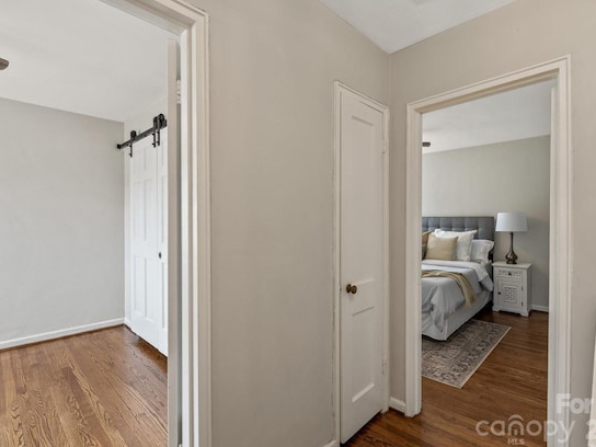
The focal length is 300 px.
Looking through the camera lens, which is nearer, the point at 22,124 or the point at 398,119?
the point at 398,119

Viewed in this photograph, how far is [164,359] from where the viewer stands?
3023 mm

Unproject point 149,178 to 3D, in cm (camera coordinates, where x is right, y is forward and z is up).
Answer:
(-156, 332, 48)

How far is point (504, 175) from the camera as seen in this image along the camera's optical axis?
4498 mm

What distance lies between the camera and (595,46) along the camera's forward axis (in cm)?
132

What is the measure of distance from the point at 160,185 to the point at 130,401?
1.88 metres

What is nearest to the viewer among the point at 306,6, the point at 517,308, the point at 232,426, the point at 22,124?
the point at 232,426

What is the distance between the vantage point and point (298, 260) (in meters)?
1.55

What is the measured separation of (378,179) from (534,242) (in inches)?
148

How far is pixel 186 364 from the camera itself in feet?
3.96

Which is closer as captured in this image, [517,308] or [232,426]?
[232,426]

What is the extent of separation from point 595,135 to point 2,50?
3766mm

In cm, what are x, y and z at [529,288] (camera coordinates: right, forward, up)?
(342, 418, -96)

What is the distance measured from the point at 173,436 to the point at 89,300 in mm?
3213

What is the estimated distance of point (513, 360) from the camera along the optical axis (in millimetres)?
2729

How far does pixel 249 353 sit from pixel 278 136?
1.01 meters

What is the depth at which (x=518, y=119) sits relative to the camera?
11.5 feet

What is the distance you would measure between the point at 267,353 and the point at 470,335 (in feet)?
9.76

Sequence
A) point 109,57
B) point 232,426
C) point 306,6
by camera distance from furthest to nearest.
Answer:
point 109,57
point 306,6
point 232,426

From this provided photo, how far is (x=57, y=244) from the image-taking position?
364 cm

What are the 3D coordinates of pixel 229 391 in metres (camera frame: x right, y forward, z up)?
(-0.28, 1.28, -0.71)

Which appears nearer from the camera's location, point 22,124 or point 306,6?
point 306,6

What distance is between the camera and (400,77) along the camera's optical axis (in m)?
2.08
